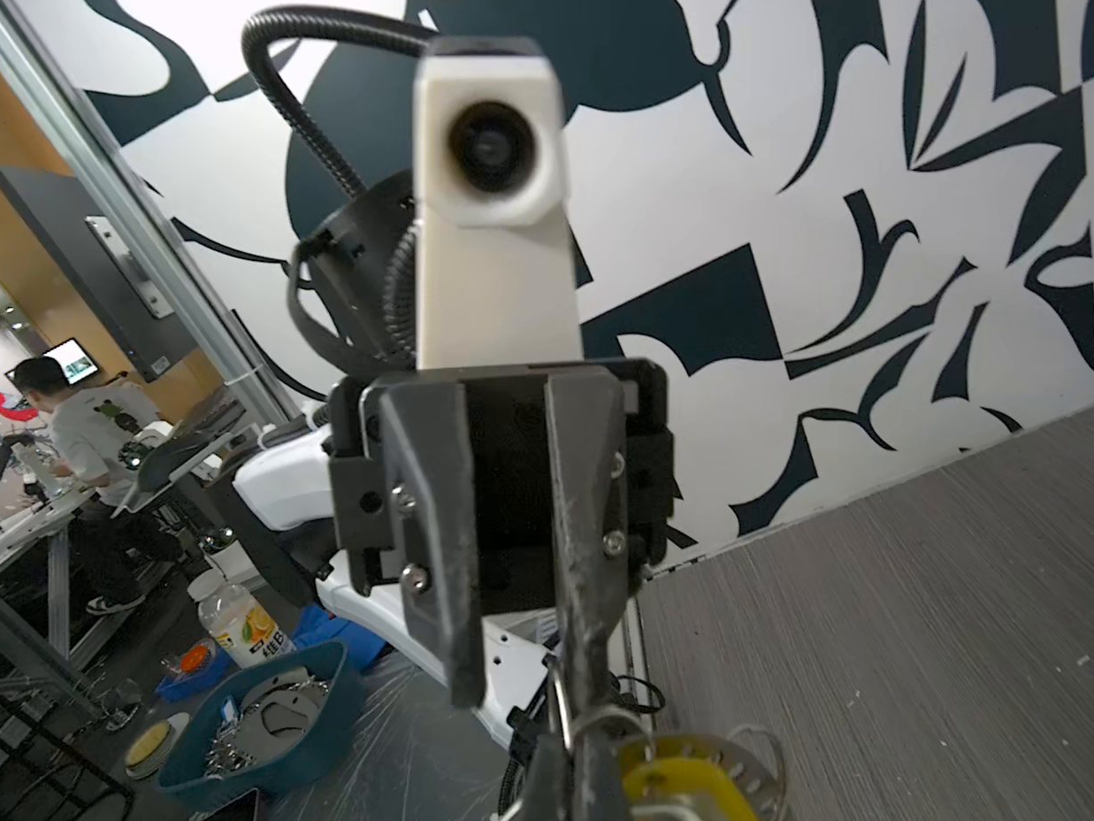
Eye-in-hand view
Q: Seen through the front of a slide of this image, which side holds the blue bin at pixel (x=325, y=744), left or right?
1) left
2) right
A: 1
Q: Could the gripper sweep through the whole left half of the photo and hit the blue bin at pixel (x=325, y=744)?
1) yes
2) no
A: 1
